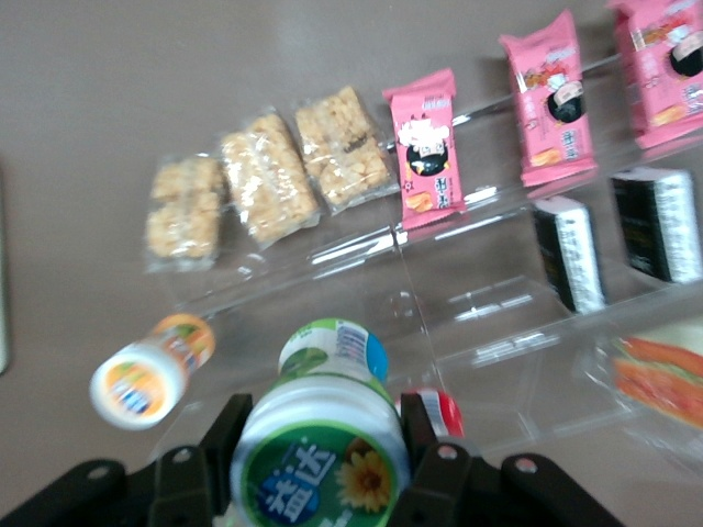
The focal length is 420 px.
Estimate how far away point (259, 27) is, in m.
0.391
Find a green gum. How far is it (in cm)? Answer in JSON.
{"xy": [321, 455], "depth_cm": 12.0}
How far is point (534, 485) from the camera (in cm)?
9.1
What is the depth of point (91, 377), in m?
0.479
